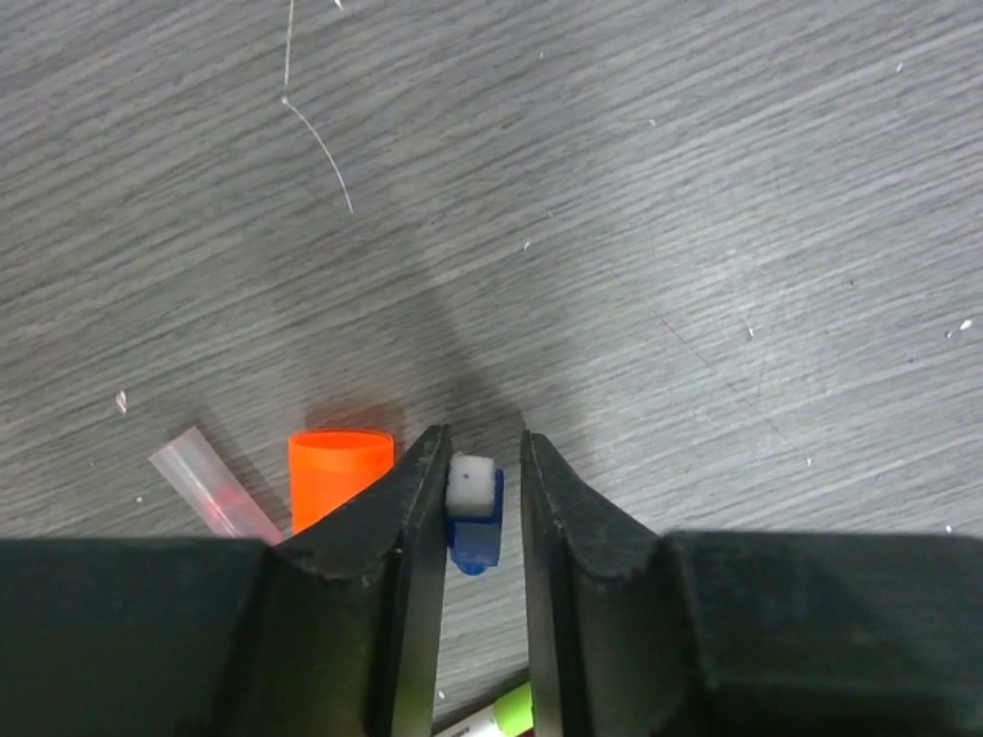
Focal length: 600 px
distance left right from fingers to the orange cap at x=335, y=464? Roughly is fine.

Close to 35 millimeters to the left.

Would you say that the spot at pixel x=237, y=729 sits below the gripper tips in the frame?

Yes.

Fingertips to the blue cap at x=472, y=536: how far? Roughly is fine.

Close to 28 millimeters.

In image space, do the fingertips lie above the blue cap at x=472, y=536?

Yes.

